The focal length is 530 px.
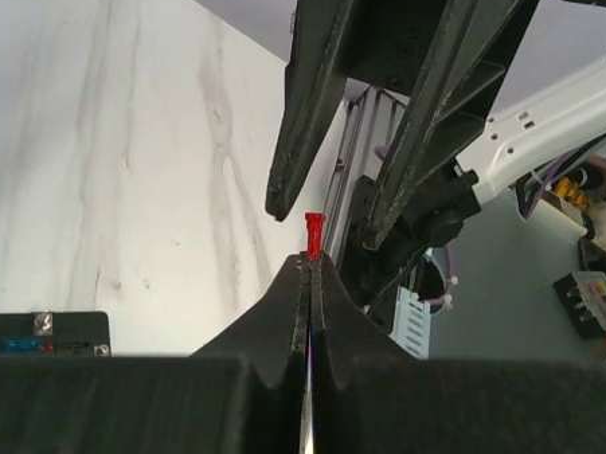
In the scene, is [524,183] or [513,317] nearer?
[513,317]

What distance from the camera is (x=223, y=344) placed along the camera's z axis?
8.6cm

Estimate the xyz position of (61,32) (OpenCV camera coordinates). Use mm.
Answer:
(-239, -192, 510)

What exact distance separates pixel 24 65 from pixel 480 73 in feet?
1.440

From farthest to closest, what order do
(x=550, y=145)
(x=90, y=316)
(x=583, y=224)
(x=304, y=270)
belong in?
(x=583, y=224)
(x=550, y=145)
(x=90, y=316)
(x=304, y=270)

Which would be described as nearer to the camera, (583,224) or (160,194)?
(160,194)

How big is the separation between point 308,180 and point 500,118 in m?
0.218

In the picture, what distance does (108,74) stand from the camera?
0.513 meters

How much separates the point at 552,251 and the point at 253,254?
513 millimetres

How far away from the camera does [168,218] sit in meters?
0.458

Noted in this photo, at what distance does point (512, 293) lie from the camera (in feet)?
2.181

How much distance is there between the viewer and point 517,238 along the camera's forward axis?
74.9 cm

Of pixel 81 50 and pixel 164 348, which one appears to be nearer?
pixel 164 348

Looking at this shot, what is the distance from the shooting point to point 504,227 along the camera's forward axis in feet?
2.444

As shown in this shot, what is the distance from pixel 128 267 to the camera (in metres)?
0.413

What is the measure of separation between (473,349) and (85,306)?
1.299 ft

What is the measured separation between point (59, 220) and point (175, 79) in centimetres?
22.4

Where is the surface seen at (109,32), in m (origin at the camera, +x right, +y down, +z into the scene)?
(-0.205, -0.205, 0.546)

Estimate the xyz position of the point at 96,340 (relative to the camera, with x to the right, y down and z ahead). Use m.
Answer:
(-0.142, 0.077, 0.365)

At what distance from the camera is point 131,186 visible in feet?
1.497

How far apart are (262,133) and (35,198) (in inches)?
10.11

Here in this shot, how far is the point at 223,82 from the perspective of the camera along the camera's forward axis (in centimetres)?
60.1

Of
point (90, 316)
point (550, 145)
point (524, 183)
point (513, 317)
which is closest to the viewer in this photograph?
point (90, 316)
